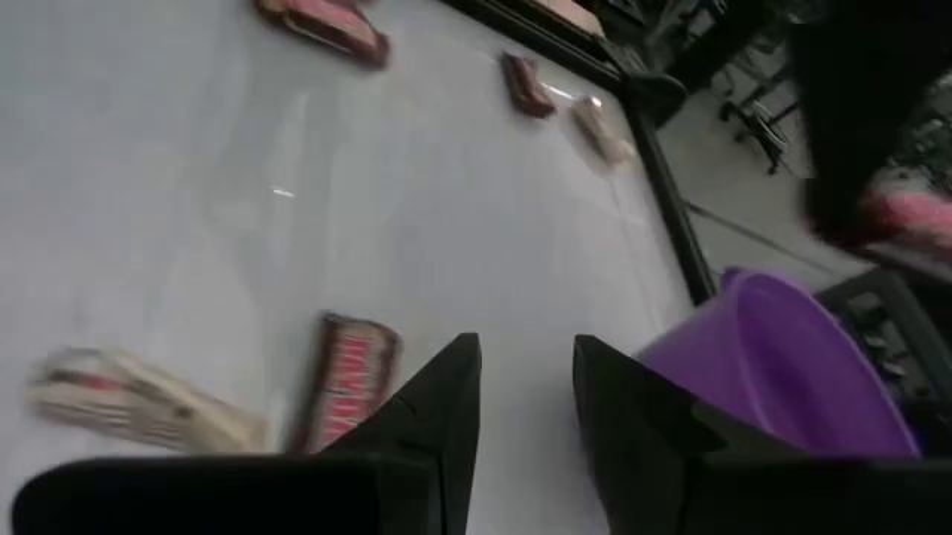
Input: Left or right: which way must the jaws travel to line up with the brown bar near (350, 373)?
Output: Left
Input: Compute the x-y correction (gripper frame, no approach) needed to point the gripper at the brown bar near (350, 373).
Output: Left by 6.5 cm; down by 5.8 cm
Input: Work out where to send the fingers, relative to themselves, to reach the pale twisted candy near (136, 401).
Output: Left by 13.0 cm; down by 4.6 cm; forward by 4.4 cm
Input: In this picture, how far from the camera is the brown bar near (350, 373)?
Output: 20.5 cm
